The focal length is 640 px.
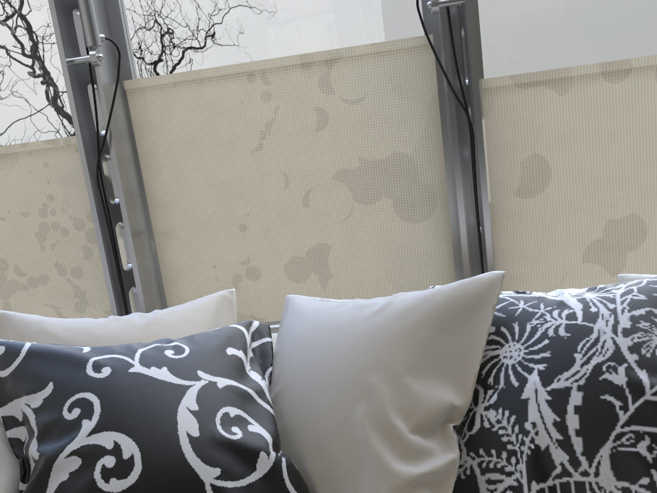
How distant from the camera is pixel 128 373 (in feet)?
3.71

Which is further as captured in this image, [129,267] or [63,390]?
[129,267]

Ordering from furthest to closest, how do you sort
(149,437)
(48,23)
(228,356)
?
(48,23) > (228,356) > (149,437)

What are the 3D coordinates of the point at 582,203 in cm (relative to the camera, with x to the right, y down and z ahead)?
(103, -17, 261)

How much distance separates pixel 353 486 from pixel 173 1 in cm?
224

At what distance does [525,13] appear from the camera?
8.32 feet

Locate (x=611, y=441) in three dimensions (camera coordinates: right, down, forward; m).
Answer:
(0.45, 0.31, 1.04)

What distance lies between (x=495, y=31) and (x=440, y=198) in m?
0.70

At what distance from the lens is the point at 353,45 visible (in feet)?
8.64

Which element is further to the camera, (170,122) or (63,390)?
(170,122)

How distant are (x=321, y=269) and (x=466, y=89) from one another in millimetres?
955

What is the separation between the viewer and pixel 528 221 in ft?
8.68

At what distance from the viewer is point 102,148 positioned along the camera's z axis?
2.58m

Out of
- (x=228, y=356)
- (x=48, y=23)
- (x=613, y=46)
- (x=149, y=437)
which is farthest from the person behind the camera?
(x=48, y=23)

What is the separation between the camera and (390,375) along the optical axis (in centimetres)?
117

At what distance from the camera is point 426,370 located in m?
1.18

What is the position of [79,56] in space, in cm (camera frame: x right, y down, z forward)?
(-101, -77, 258)

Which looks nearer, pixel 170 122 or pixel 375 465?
pixel 375 465

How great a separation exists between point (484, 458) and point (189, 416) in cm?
52

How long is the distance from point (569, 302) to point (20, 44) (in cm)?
258

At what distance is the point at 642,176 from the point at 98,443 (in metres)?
2.30

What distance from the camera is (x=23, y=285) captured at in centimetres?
296

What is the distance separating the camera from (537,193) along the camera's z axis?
2617 mm
